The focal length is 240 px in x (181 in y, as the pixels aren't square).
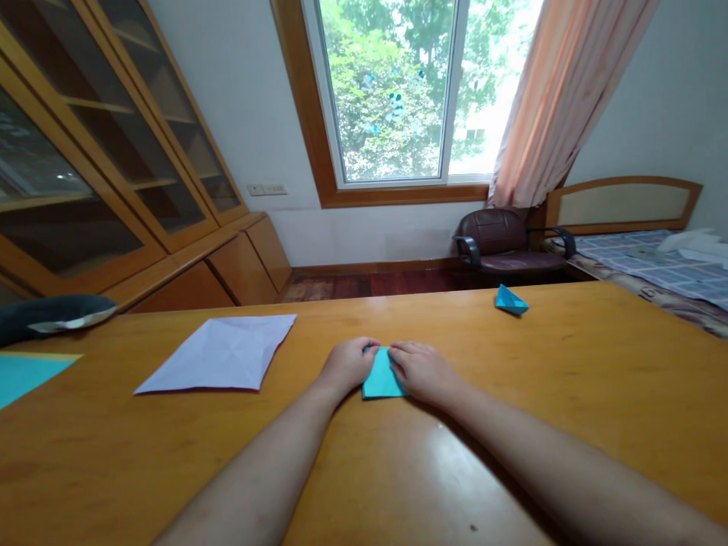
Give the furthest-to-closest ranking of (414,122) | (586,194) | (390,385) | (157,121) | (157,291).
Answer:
1. (414,122)
2. (586,194)
3. (157,121)
4. (157,291)
5. (390,385)

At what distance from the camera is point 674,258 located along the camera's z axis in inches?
44.52

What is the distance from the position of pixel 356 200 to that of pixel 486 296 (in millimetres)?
1401

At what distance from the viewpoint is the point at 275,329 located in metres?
0.531

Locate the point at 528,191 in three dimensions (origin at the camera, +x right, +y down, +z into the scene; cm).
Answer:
(105.5, -69.4, 142.9)

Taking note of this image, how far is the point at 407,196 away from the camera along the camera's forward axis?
1.679 meters

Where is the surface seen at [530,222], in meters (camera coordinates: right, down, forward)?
(1.226, -0.496, 1.639)

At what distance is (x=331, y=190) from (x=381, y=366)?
1.547 m

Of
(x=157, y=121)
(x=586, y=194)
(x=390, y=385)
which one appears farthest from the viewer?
(x=586, y=194)

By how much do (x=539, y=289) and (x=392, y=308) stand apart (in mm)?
416

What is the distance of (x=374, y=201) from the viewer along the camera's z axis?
1.715 metres

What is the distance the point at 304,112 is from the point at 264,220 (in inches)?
32.72

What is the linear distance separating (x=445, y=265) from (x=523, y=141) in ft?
3.783

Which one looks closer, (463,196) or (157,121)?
(157,121)

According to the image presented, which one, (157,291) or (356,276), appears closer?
(157,291)

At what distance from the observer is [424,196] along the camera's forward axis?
5.496 ft

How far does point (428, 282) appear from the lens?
1.868 m

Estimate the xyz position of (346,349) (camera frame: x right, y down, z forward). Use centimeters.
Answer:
(-2.6, 16.3, 38.3)

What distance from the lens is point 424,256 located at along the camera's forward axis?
1891mm

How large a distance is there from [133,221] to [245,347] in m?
0.823

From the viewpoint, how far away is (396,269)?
1953mm

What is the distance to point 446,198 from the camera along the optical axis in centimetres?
165.1

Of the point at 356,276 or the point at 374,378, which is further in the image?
the point at 356,276
